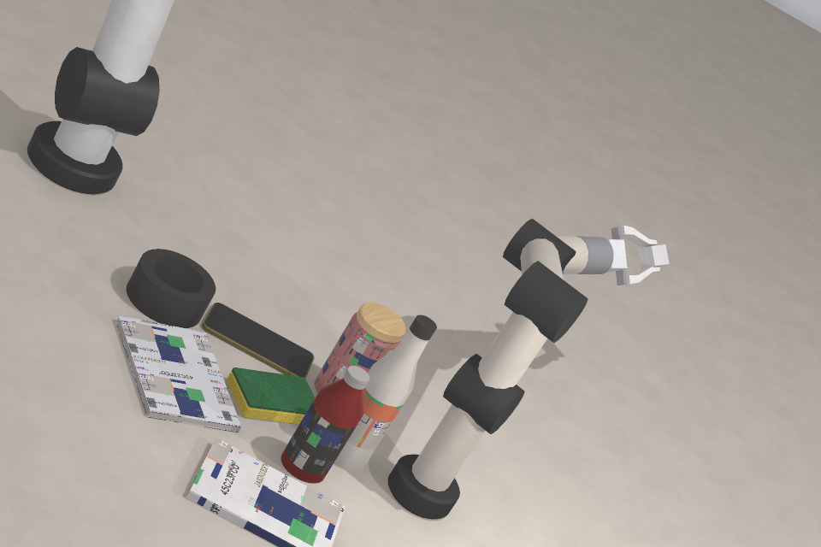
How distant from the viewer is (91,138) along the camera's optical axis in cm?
269.3

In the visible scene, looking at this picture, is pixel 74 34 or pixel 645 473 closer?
pixel 645 473

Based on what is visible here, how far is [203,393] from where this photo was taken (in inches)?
96.02

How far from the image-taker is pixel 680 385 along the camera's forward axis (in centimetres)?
314.8

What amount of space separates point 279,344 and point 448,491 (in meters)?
0.33

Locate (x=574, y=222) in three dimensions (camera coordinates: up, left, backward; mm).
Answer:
(93, -298, -3475)

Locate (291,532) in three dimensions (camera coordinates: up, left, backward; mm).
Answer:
(-310, 143, -2289)

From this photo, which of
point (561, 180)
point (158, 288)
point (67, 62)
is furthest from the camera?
point (561, 180)

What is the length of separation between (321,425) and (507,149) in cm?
133.2

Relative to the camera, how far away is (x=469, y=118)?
3.63 meters

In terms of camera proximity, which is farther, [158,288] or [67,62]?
[67,62]

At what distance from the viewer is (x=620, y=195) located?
3.69 meters

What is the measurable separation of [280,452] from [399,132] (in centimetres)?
110.6

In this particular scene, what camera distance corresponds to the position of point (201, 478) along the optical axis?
2.29m

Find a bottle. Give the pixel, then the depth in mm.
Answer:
[386, 394], 2415 mm

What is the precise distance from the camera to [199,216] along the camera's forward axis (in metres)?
2.82

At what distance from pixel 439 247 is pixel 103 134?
26.17 inches

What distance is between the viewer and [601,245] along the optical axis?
2.75 m
